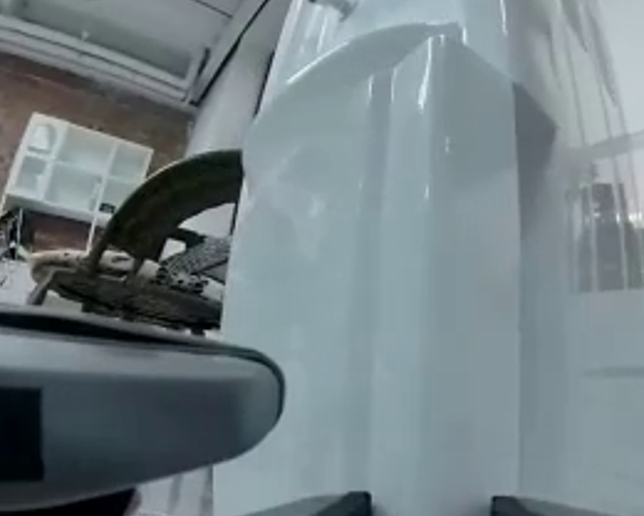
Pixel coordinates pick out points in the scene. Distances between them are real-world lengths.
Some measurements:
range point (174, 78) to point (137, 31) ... 56cm
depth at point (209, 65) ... 329cm
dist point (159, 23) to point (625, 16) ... 345cm
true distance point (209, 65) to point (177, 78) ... 29cm
